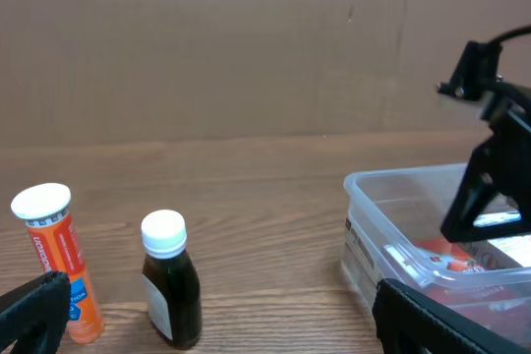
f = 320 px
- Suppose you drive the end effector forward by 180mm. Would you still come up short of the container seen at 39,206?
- No
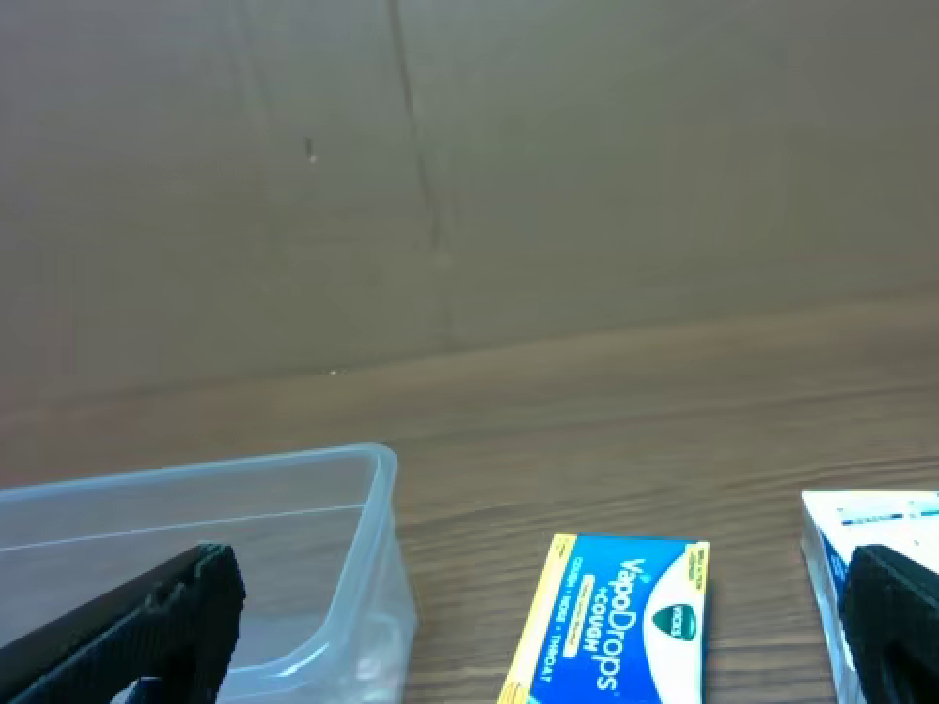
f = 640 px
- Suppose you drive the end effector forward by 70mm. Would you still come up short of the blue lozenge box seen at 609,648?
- Yes
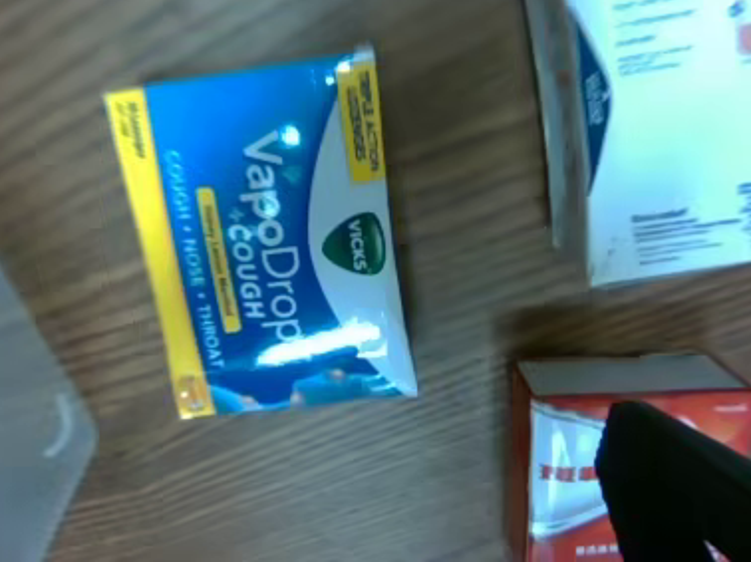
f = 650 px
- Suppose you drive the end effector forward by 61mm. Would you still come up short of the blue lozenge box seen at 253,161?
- Yes
